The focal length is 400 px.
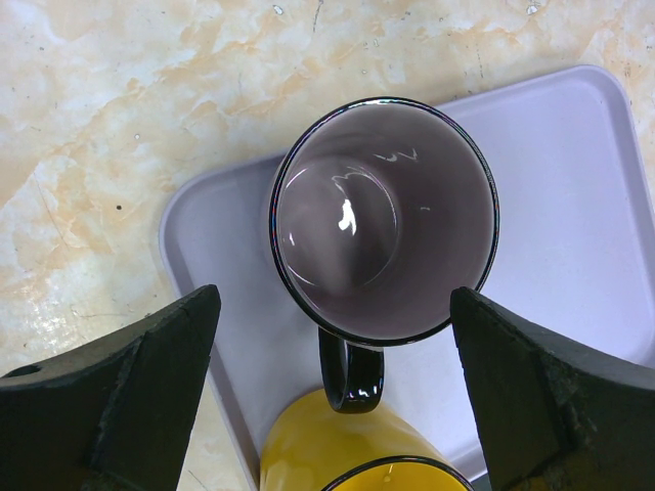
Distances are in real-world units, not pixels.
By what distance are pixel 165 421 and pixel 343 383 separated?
0.077 meters

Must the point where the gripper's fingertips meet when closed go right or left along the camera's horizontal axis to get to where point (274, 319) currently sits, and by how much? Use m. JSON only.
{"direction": "left", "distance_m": 0.033}

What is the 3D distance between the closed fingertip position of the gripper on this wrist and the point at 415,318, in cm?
3.9

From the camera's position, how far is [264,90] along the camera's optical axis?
216mm

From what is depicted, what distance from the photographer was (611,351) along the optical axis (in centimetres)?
28.0

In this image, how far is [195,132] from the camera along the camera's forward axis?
207 mm

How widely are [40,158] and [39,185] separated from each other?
0.013 m

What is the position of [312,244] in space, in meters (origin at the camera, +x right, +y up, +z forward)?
(-0.011, 0.001, 0.217)

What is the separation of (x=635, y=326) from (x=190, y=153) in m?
0.321

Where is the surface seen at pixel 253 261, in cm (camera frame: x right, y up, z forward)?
(-4.3, -0.8, 21.5)

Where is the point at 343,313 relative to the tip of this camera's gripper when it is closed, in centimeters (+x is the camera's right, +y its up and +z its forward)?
(0.4, -1.2, 3.7)

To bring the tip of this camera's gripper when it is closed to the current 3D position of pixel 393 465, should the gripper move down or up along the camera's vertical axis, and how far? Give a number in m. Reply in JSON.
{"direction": "down", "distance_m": 0.063}

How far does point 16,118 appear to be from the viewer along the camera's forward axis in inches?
7.34

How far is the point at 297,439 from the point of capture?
185 mm

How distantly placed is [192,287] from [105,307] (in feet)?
0.140

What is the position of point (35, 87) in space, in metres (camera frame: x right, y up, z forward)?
(-0.142, 0.076, 0.188)

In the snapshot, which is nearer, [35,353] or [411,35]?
[35,353]

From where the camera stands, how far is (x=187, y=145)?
0.677ft

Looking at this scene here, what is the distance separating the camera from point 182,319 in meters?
0.116

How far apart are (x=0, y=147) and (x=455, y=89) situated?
245 mm

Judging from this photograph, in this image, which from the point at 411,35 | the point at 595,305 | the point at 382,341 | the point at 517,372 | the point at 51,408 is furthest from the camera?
the point at 595,305

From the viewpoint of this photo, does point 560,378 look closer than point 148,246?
Yes

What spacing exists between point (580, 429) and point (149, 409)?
9.2 centimetres

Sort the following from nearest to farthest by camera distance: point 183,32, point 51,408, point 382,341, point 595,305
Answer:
1. point 51,408
2. point 382,341
3. point 183,32
4. point 595,305

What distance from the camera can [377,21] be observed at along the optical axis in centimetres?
23.1

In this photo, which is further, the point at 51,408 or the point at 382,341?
the point at 382,341

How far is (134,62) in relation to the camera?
199 millimetres
